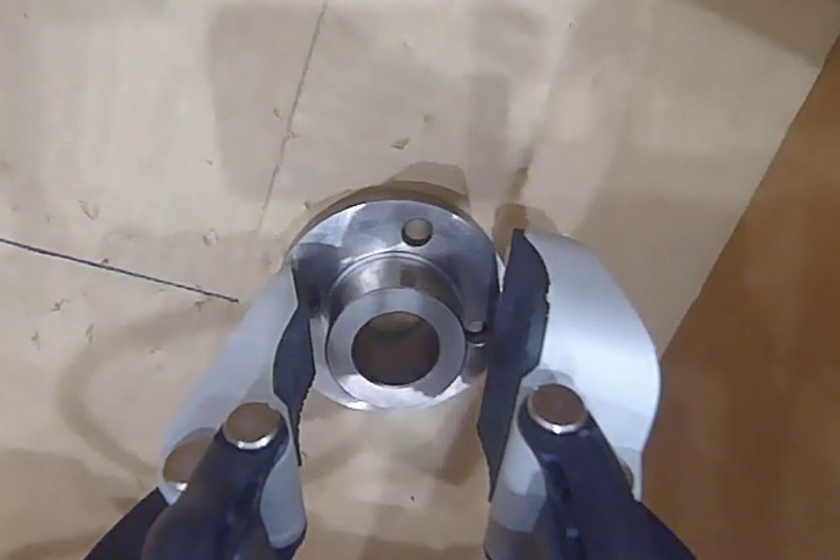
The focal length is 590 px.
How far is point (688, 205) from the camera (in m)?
0.14
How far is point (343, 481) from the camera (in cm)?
17.1
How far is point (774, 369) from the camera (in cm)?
12.0
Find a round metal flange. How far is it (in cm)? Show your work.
Position in the image: (398, 276)
Endpoints: (381, 190), (422, 406)
Size in the image = sqrt((422 - 381)^2 + (406 - 190)^2) = 220 px
True size: about 4.7 cm
Depth = focal length * true size / size in the image = 590 * 4.7 / 220 = 12.6 cm
